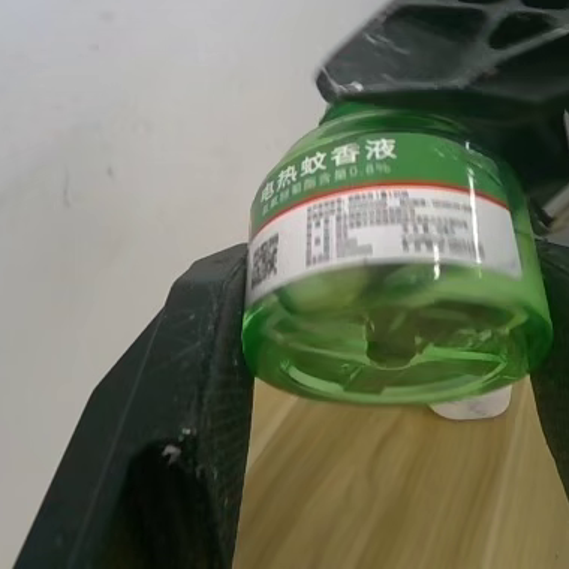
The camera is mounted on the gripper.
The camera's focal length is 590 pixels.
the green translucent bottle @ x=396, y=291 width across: 37 millimetres
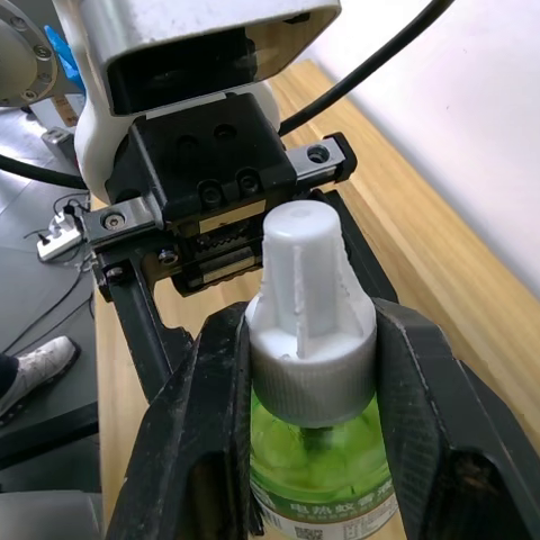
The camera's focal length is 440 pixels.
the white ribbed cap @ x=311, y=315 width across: 25 millimetres
